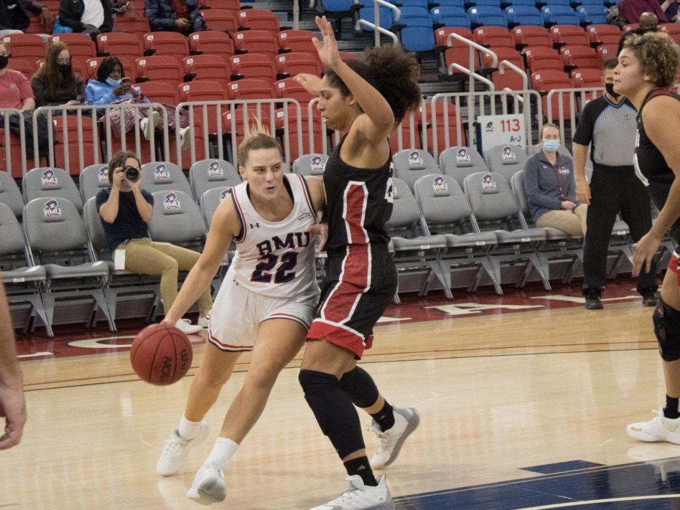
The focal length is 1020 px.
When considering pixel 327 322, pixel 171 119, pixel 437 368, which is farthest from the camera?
pixel 171 119

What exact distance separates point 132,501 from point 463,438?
1.56 meters

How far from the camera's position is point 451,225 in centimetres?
1003

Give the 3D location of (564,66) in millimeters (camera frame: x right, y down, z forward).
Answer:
(3063, -2574, 13968)

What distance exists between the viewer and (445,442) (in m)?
4.60

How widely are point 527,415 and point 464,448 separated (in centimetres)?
65

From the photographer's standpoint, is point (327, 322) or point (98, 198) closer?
point (327, 322)

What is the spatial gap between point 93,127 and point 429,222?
323cm

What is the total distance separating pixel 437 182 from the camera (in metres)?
9.69

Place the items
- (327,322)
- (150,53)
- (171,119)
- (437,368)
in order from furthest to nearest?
(150,53)
(171,119)
(437,368)
(327,322)

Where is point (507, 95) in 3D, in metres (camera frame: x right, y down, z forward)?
(1.98, -1.89, 12.12)

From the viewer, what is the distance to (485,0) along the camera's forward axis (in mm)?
15275

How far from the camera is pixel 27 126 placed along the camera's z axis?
30.5 ft

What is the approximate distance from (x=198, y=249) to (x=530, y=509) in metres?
6.11

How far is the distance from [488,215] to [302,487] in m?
6.25

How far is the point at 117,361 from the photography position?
7.00m

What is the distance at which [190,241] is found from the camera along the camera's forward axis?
9.07 metres

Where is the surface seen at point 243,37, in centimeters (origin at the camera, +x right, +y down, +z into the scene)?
(-120, -270, 1274)

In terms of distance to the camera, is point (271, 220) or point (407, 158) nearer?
point (271, 220)

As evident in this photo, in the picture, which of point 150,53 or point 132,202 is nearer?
point 132,202

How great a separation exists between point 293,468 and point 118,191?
440 centimetres

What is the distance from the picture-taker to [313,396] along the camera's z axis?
3.51m

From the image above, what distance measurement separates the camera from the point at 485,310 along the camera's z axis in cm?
869
